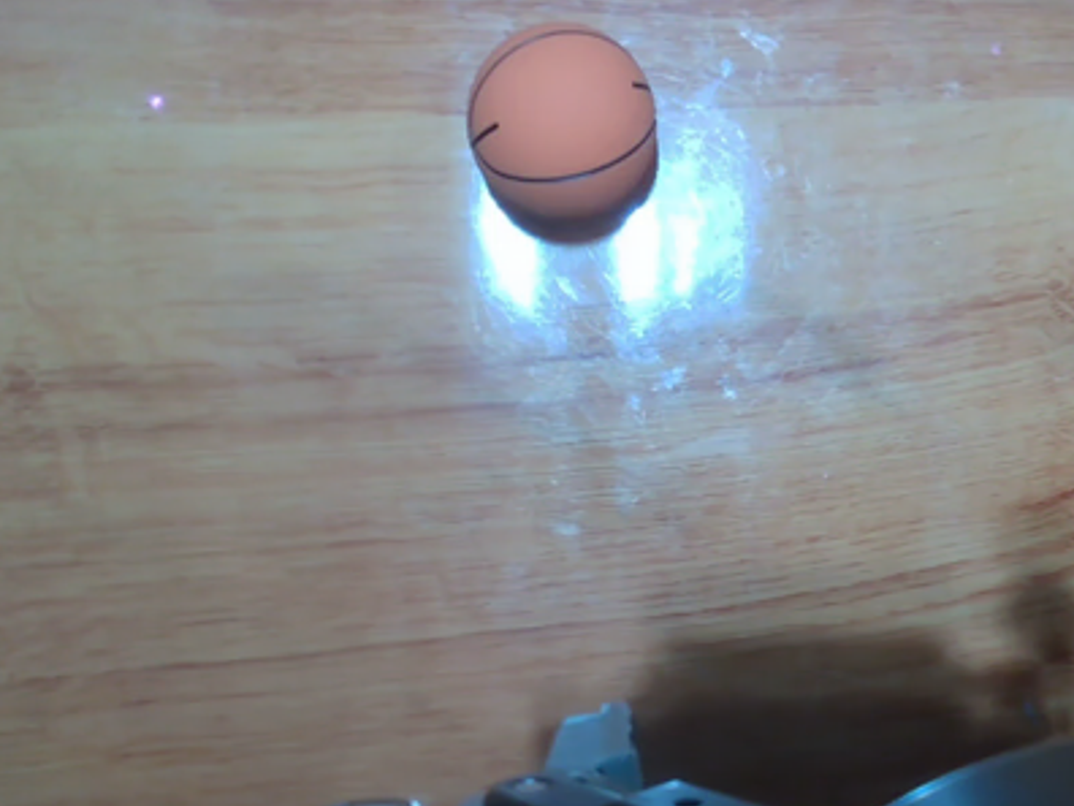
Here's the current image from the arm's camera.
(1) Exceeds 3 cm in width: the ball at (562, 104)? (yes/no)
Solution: yes
